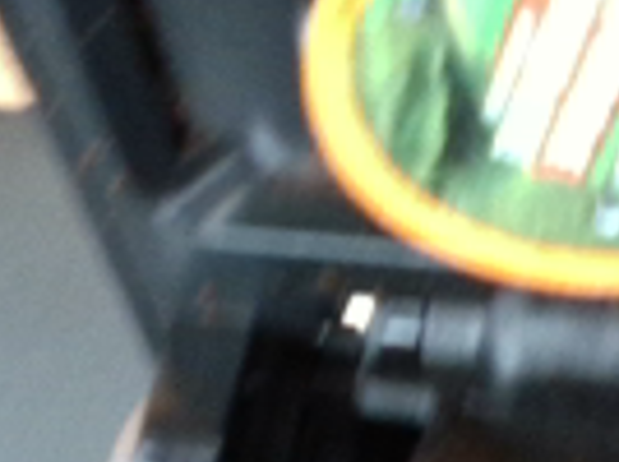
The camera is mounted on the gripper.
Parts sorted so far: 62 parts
depth from camera for the point at (348, 455)
Answer: ~0.190 m
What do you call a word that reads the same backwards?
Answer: A palindrome
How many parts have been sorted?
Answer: 62 parts have been sorted so far.
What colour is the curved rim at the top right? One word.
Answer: Orange
Depth estimate for the point at (602, 30), please.
Answer: ~0.118 m
Estimate the depth separation of the point at (339, 316) relative to the point at (584, 39).
Answer: ~0.060 m
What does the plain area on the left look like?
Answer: It is a plain, smooth grey surface.
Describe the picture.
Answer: A blurry close-up shows dark mechanical-looking parts beside a round, orange-rimmed object with green and white patterns, with a grey area on the left.
